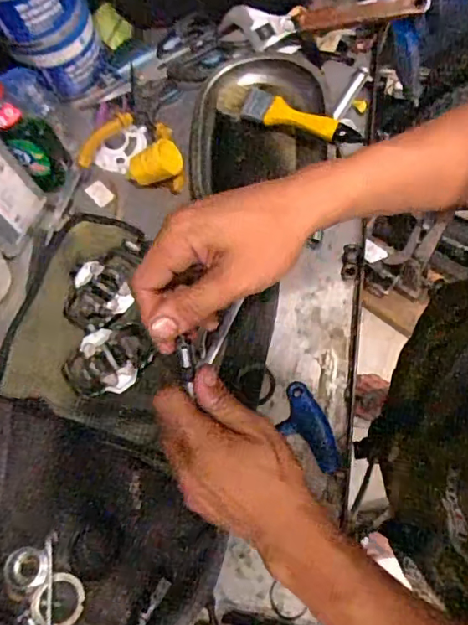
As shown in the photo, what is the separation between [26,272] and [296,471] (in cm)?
38.7

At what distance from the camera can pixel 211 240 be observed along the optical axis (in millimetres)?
328

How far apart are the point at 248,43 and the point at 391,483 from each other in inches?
20.30

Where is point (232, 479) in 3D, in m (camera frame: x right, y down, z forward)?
(0.000, 0.113, 0.372)

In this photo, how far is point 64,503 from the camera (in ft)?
1.715

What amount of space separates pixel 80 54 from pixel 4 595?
1.793ft

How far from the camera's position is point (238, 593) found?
0.485 metres

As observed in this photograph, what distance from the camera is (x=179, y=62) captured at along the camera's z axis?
0.637m

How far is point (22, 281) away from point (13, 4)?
271mm

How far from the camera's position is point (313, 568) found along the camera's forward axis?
357mm

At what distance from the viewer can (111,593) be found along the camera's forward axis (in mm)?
492

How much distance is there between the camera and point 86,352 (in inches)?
21.19

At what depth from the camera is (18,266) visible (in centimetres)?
60.4

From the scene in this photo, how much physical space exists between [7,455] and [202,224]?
1.117 feet

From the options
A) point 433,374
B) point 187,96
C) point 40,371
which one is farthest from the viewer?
point 187,96

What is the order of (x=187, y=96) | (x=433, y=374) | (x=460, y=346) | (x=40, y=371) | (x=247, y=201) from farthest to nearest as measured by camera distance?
1. (x=187, y=96)
2. (x=40, y=371)
3. (x=433, y=374)
4. (x=460, y=346)
5. (x=247, y=201)

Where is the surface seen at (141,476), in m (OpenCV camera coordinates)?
(-0.084, 0.151, 0.517)

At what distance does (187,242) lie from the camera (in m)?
0.329

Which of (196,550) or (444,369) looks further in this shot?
(196,550)

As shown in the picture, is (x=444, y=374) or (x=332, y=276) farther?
(x=332, y=276)

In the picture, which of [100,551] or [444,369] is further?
[100,551]

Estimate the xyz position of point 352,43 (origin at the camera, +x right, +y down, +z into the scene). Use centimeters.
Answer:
(14.5, -32.6, 63.1)
